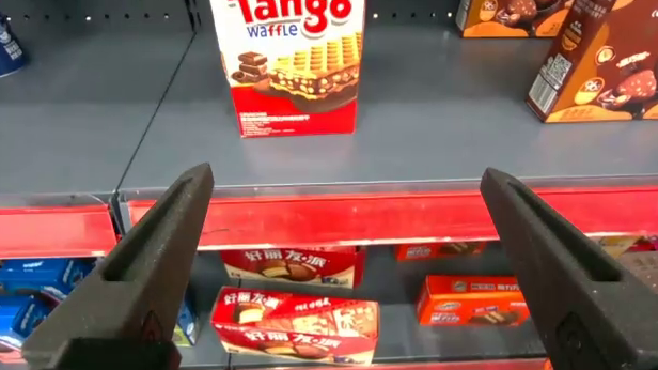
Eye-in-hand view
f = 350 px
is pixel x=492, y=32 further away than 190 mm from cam yes
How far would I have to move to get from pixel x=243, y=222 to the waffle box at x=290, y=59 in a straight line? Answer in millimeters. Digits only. 115
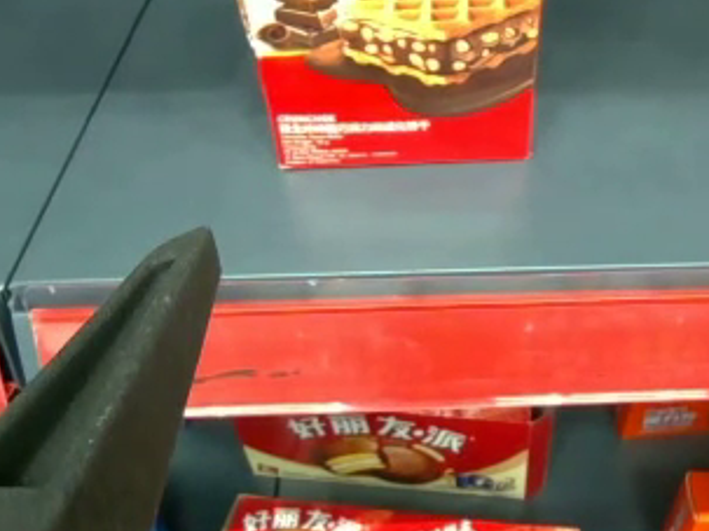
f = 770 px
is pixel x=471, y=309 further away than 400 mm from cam no
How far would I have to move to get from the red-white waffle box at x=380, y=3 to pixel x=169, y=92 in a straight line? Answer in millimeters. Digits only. 122
